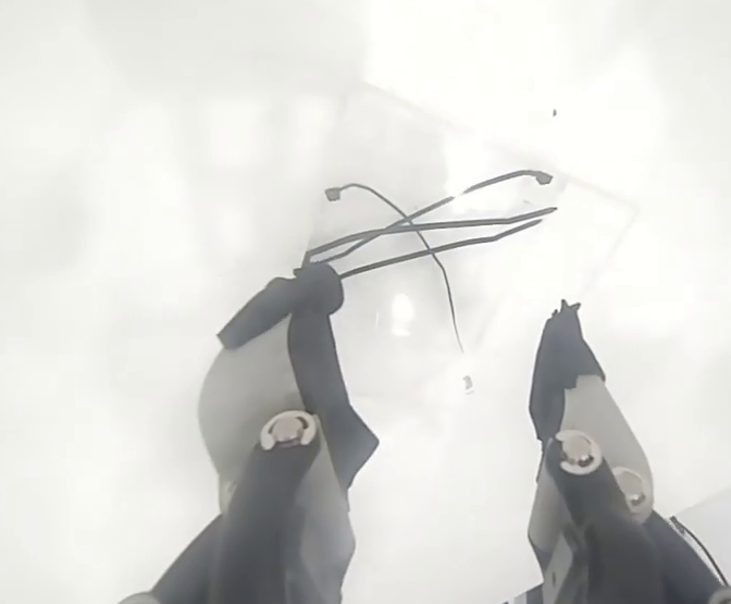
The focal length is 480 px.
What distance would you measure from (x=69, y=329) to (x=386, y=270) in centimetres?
11.5

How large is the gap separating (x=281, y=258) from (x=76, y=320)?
0.07 meters

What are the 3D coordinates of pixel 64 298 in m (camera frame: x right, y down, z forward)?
(-0.100, 0.001, 0.189)

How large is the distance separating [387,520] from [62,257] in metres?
0.20

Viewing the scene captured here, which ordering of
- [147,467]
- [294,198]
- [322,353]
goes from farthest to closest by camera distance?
1. [147,467]
2. [294,198]
3. [322,353]

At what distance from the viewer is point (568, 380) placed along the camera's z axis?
0.10m

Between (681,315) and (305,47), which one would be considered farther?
(681,315)

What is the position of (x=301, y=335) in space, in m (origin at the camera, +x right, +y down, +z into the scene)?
(-0.013, 0.009, 0.117)

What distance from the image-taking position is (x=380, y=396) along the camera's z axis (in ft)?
0.73

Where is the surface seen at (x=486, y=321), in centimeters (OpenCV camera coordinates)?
(5.5, 0.9, 20.7)

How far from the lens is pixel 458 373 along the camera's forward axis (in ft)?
0.72

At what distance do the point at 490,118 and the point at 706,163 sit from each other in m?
0.09

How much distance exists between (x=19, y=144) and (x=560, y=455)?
0.17m

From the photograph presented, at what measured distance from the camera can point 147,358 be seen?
0.667 ft

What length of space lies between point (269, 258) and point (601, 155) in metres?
0.13

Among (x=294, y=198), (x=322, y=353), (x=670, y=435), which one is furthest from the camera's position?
(x=670, y=435)

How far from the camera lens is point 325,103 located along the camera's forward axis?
161 mm

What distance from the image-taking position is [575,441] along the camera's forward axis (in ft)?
0.28

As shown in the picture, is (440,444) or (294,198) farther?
(440,444)

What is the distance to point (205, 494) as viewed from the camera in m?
0.24

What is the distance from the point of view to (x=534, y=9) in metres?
0.15

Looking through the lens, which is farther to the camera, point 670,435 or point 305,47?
point 670,435

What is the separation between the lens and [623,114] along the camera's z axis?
16.6 centimetres
